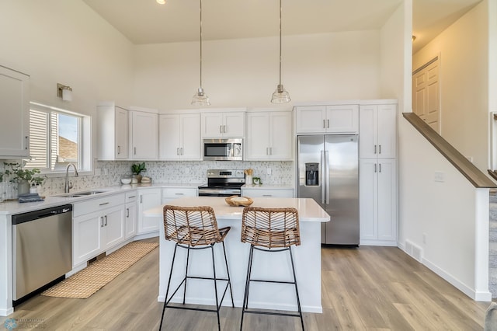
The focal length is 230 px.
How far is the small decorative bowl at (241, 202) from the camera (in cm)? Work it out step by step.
Edge pixels: (225, 201), (253, 201)
True span ≈ 27.2 cm
Span in the image = 253 - 225 = 28 px
Distance = focal length * true span / span in the image = 230 * 27.2 / 28 = 223.4 cm
